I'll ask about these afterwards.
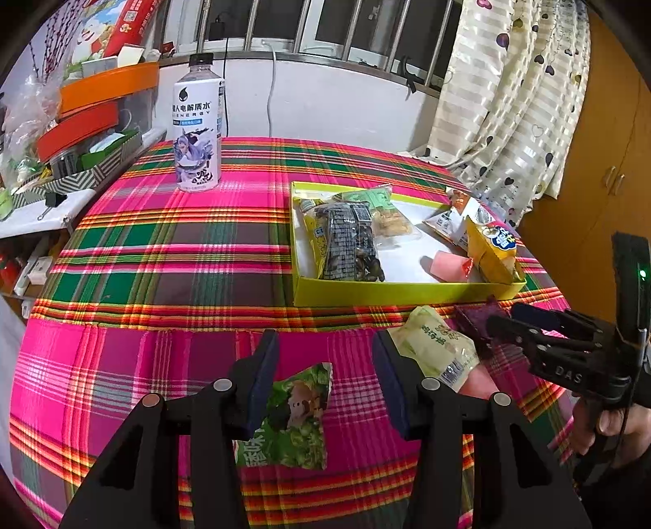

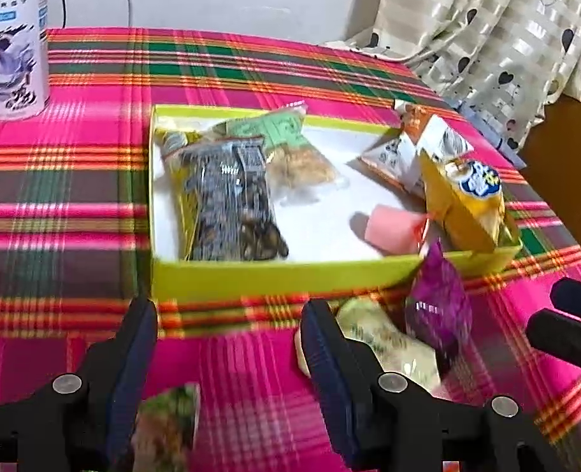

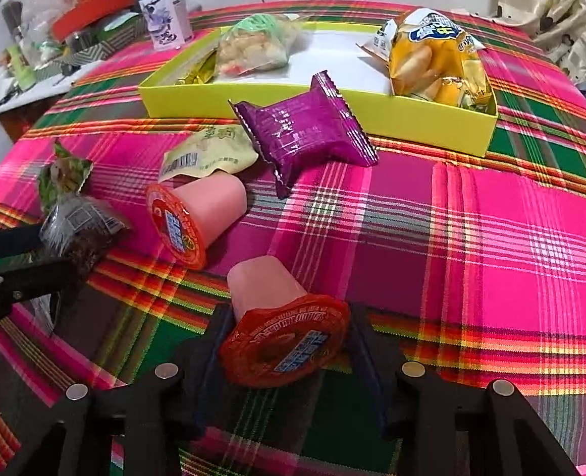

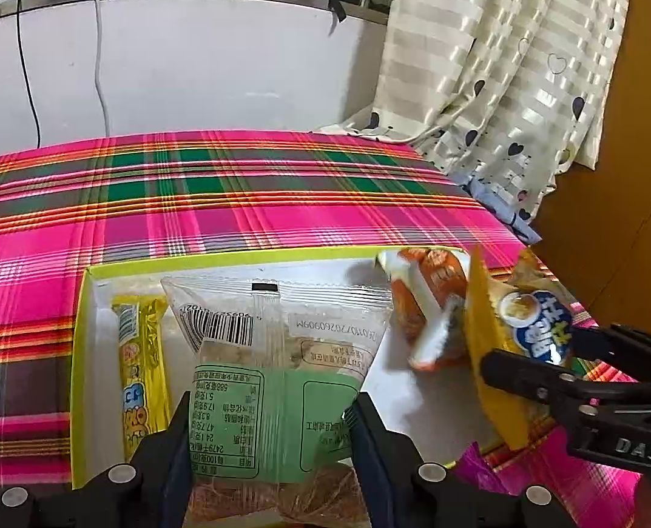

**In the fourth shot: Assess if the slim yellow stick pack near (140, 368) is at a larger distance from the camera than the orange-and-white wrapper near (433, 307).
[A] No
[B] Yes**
[A] No

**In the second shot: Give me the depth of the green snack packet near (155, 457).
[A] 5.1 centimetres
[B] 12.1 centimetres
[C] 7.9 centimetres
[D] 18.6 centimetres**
[B] 12.1 centimetres

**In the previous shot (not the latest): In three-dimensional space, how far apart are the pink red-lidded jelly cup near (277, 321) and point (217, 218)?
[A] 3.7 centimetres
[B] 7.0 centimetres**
[B] 7.0 centimetres

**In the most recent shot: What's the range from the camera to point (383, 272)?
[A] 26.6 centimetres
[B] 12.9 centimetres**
[A] 26.6 centimetres

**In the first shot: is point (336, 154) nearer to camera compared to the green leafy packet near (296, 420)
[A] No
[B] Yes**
[A] No

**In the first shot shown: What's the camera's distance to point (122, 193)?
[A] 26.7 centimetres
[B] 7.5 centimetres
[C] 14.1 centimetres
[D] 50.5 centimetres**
[A] 26.7 centimetres

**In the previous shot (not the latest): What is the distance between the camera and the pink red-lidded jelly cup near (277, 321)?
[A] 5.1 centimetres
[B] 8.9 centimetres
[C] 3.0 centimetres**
[B] 8.9 centimetres

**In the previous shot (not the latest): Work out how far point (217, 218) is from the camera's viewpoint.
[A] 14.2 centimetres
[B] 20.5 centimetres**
[A] 14.2 centimetres

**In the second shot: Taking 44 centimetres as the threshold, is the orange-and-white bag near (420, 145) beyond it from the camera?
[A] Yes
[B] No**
[B] No

